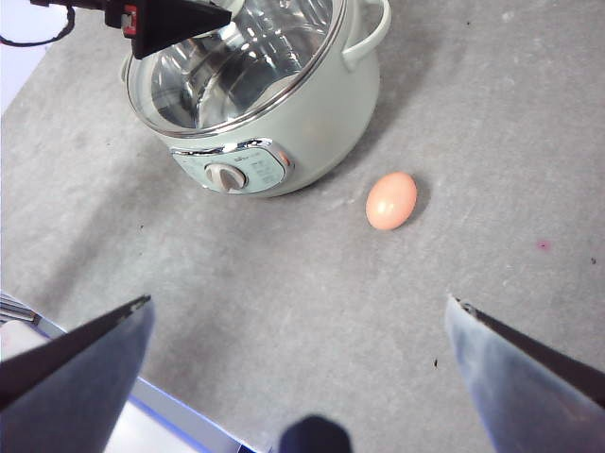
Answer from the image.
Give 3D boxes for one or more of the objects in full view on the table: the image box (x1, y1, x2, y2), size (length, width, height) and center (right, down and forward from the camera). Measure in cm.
- brown egg: [366, 172, 417, 230]; [5.6, 3.9, 3.4]; [8.6, -1.9, 40.2] cm

